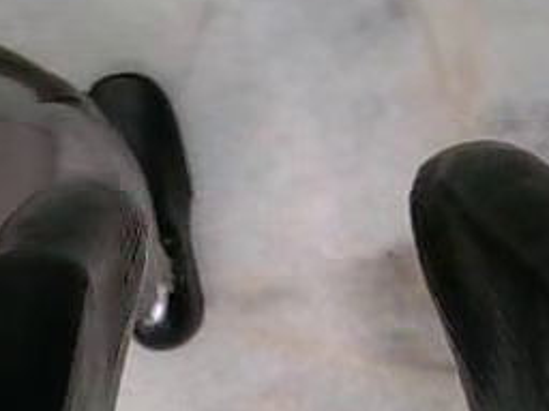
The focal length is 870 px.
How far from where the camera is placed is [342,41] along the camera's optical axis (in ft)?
1.995

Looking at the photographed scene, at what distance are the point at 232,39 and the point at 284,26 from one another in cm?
3.7

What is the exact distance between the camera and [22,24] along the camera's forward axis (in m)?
0.594

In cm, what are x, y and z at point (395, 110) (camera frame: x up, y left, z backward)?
(6.6, -8.3, -61.7)

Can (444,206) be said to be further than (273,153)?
No

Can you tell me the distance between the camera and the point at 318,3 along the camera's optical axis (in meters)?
0.603

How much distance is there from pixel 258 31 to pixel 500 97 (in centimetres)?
17.5

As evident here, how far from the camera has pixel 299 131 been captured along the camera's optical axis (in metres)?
0.616

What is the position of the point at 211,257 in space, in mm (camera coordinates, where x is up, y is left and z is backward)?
(-38, 47, -629)

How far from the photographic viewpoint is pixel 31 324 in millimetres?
66

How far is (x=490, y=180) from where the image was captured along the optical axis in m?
0.091

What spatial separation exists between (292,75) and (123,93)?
0.119 meters

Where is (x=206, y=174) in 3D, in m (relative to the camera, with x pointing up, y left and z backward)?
(0.022, 0.049, -0.619)

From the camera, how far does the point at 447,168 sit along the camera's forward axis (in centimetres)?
10.2

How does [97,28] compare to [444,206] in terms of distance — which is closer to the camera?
[444,206]

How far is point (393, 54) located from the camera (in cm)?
61.2

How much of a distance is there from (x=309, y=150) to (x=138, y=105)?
0.411 feet

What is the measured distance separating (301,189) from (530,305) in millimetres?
549

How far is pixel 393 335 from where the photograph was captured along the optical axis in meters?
0.640

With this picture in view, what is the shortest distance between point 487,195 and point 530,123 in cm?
56.2

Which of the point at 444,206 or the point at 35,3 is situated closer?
the point at 444,206
